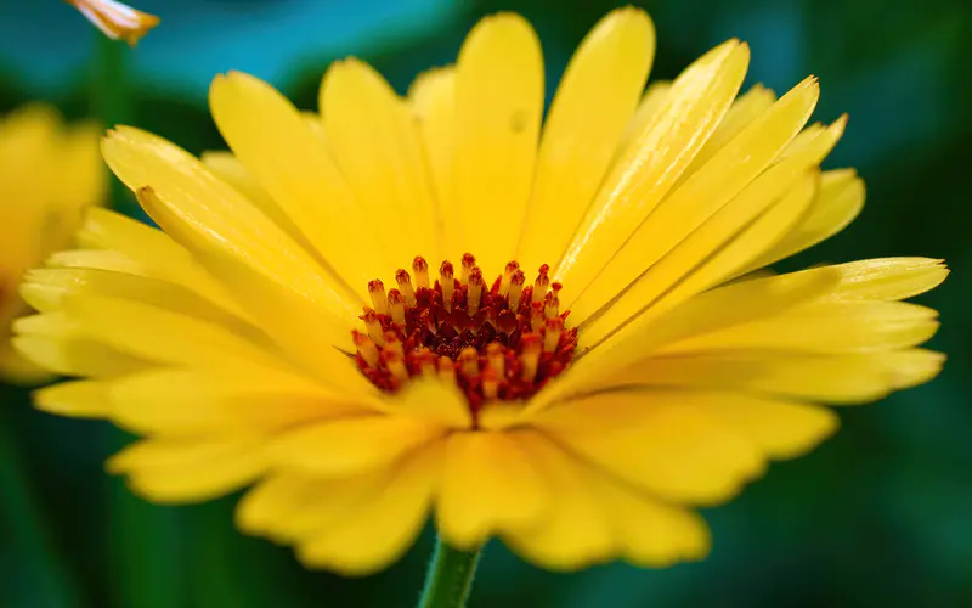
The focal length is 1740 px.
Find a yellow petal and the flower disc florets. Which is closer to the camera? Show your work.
Yellow petal: pixel (786, 372), depth ≈ 9.9 cm
Flower disc florets: pixel (467, 331), depth ≈ 13.0 cm
Compare the depths: 9.9 < 13.0
Closer to the camera: yellow petal
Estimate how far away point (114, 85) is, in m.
0.141
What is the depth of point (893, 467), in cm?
15.5
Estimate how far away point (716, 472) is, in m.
0.089
